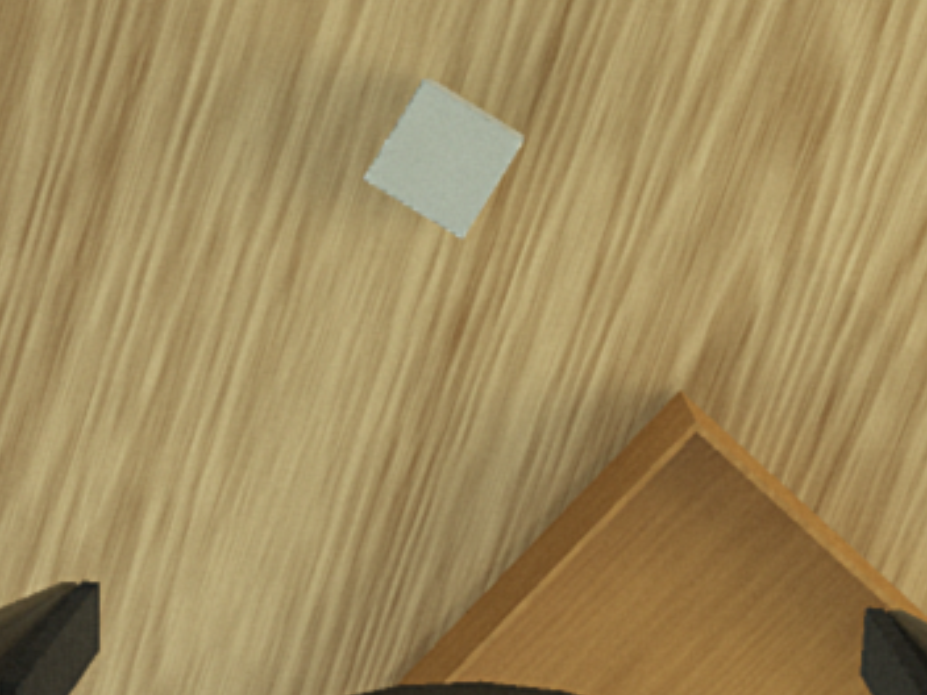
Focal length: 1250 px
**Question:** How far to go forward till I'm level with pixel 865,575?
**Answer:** I'd say 0.203 m.

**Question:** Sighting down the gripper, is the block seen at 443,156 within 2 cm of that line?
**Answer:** no

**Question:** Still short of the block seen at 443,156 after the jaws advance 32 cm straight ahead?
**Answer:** no

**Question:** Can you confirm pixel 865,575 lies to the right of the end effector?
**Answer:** yes

